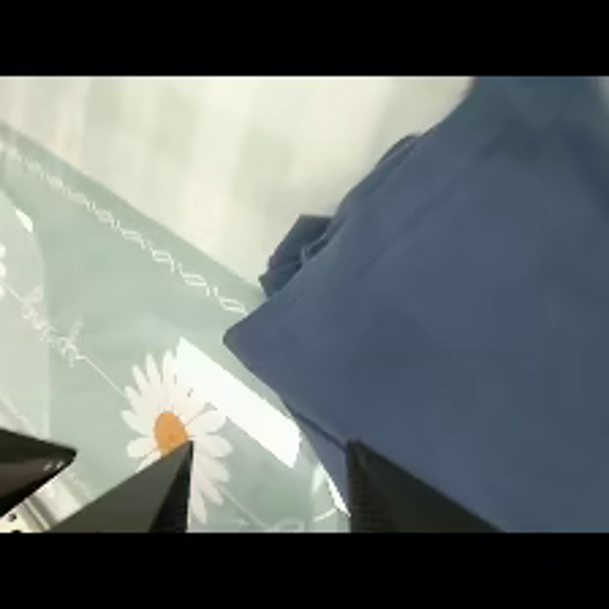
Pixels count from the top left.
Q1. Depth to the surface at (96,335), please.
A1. around 488 mm

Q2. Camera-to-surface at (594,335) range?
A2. around 232 mm

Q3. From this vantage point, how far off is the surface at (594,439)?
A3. around 239 mm

